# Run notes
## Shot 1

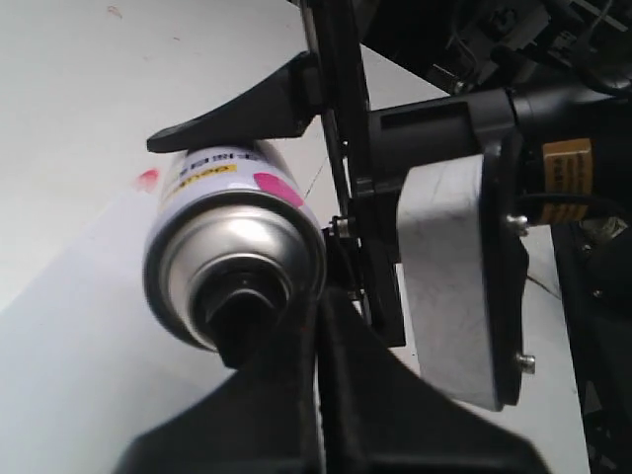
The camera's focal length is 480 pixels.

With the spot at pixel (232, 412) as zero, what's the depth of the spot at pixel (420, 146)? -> About 11.6 cm.
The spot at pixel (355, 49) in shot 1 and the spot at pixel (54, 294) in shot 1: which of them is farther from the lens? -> The spot at pixel (54, 294) in shot 1.
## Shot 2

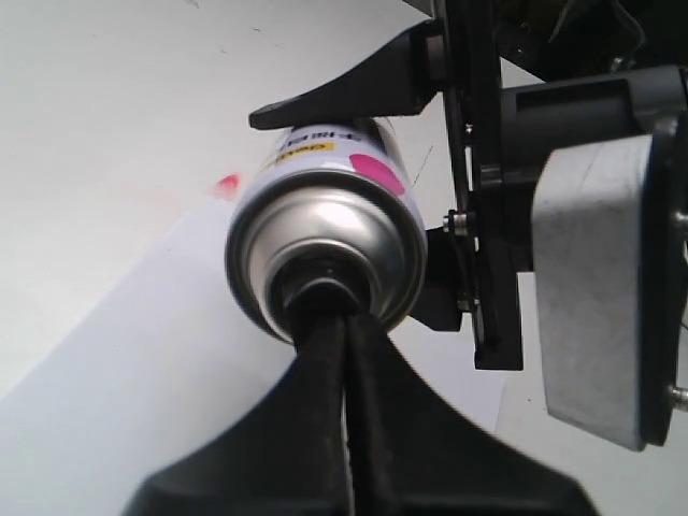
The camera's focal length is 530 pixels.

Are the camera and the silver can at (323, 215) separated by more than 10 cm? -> Yep.
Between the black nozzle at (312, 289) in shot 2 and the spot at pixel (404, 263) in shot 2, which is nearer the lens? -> The black nozzle at (312, 289) in shot 2.
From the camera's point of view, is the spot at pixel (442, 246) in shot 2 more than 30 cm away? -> Nope.
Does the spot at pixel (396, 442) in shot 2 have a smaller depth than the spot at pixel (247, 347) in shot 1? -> Yep.
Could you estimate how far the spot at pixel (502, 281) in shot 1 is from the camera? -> About 13.6 cm.
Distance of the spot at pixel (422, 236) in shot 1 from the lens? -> About 13.7 cm.
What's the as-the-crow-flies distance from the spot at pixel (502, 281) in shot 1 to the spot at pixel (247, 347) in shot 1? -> About 7.2 cm.
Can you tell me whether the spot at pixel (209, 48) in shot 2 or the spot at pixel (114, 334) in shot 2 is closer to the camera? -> The spot at pixel (114, 334) in shot 2.
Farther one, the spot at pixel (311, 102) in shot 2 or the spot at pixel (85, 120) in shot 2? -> The spot at pixel (85, 120) in shot 2.
